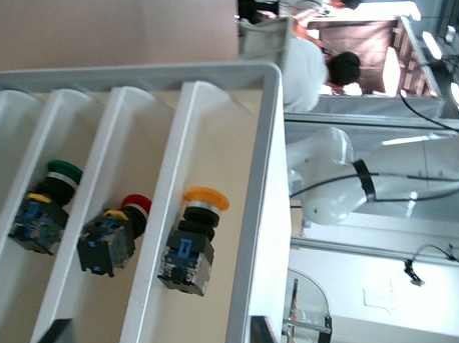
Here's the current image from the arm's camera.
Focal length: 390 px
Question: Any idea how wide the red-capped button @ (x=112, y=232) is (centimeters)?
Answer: Roughly 4.0 centimeters.

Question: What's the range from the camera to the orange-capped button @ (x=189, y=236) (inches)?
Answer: The camera is 11.4 inches from the orange-capped button @ (x=189, y=236).

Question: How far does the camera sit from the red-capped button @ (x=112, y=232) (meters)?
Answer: Its depth is about 0.293 meters.

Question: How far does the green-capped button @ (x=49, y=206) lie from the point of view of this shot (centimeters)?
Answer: About 31.9 centimeters.

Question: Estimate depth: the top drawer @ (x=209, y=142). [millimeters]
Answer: Close to 350 millimeters.

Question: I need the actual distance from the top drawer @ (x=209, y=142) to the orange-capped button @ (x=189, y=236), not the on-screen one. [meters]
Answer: About 0.100 meters apart.

